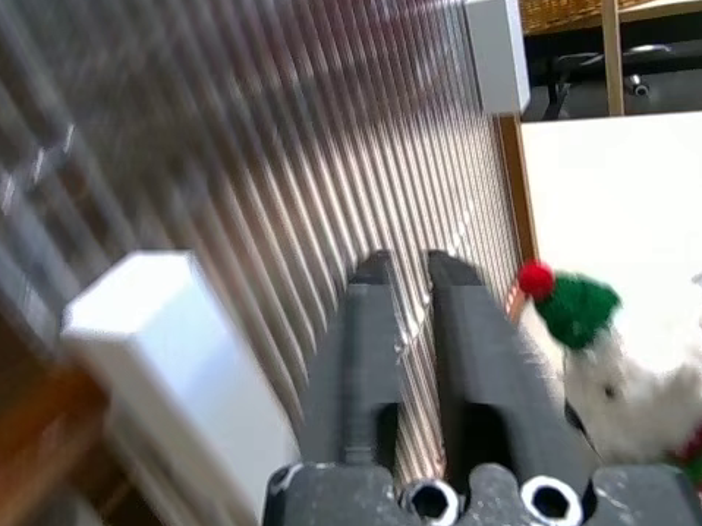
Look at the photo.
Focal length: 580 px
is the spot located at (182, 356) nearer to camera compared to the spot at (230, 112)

yes

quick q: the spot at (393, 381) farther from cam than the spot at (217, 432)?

no

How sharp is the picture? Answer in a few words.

Blurry, especially on the left

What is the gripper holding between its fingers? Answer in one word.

Nothing

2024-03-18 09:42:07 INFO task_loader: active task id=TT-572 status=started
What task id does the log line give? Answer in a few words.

TT-572

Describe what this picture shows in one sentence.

A dark two-fingered gripper points toward a shiny, ribbed see-through panel with white blocky pieces beside it, and a fluffy white toy in a green hat with a red pom-pom sits on the right.

